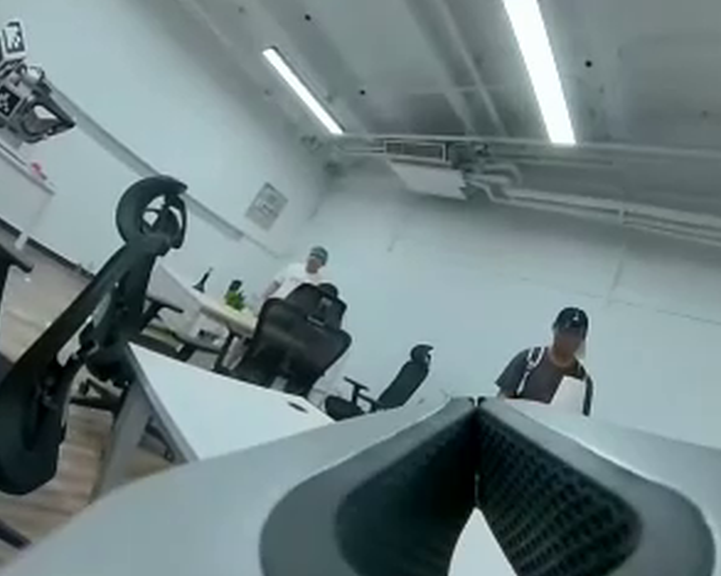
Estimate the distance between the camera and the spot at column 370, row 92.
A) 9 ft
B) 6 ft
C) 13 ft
C)

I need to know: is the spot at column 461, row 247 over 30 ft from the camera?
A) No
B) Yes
A)

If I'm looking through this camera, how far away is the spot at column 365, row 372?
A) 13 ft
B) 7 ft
A)

